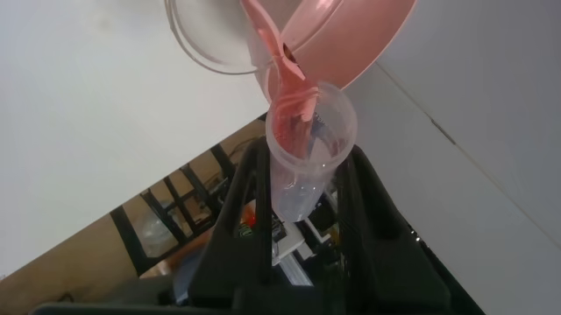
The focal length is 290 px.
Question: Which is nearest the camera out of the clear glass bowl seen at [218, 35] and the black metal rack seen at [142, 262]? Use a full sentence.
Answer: The clear glass bowl seen at [218, 35] and the black metal rack seen at [142, 262] differ in depth, and the closer of them is the clear glass bowl.

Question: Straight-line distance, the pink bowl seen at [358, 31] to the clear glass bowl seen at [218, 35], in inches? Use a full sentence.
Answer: The straight-line distance between the pink bowl seen at [358, 31] and the clear glass bowl seen at [218, 35] is 5.2 inches.

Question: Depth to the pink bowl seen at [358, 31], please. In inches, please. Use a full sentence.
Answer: The pink bowl seen at [358, 31] appears at a camera distance of 10.6 inches.

